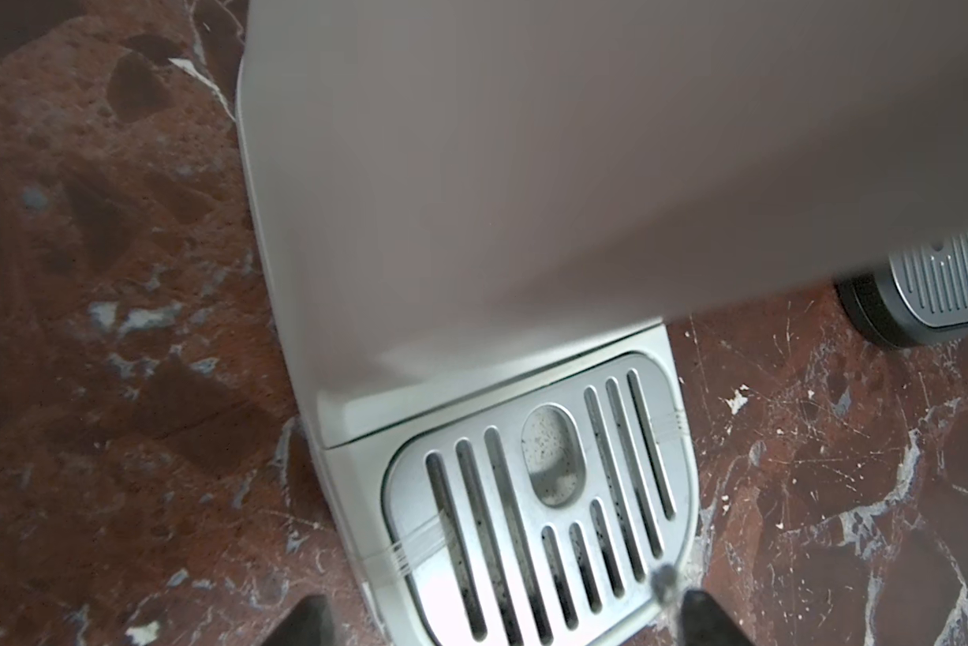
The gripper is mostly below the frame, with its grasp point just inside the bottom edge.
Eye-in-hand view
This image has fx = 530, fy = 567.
Does the TCP fall short of the slotted drip tray located at (539, 521) after 3 centimetres along its heading? Answer yes or no.
Answer: yes
How much left-right adjustment before the fingers are lined up with the slotted drip tray located at (539, 521) in centimetres? Round it. Use signs: + is right.
Answer: 1
